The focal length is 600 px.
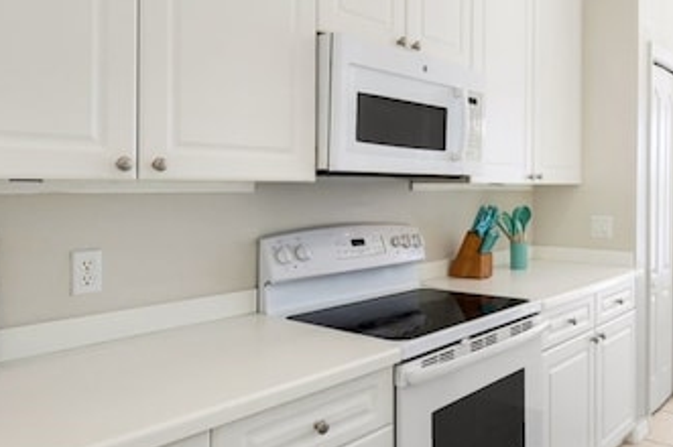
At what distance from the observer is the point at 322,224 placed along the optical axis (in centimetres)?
226

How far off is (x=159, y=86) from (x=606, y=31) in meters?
2.48

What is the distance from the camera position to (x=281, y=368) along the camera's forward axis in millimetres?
1446

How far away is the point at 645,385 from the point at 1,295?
116 inches

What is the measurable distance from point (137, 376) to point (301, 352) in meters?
0.38

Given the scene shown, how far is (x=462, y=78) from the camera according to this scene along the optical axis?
7.30ft

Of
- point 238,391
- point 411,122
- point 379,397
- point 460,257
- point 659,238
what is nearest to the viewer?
point 238,391

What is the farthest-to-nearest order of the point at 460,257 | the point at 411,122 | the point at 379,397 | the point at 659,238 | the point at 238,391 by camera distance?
1. the point at 659,238
2. the point at 460,257
3. the point at 411,122
4. the point at 379,397
5. the point at 238,391

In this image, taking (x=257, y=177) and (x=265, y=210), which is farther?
(x=265, y=210)

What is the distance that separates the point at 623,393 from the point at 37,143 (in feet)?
8.66

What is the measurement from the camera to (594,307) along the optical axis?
2.48 metres

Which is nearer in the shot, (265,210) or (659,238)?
(265,210)

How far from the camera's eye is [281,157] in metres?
1.75

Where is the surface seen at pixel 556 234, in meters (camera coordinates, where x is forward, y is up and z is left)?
(3.21, -0.06, -1.24)

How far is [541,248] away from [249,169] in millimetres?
2135

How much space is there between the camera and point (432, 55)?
2.19 m

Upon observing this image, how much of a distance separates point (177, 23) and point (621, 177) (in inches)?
93.0

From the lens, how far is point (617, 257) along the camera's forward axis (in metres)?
2.94

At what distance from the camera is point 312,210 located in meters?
2.23

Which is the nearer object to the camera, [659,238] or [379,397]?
[379,397]

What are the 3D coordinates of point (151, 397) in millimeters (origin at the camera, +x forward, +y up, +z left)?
(1296, -346, 356)

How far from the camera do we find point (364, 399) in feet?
5.00

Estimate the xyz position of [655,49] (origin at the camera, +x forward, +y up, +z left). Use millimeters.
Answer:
(3009, 961, -1758)
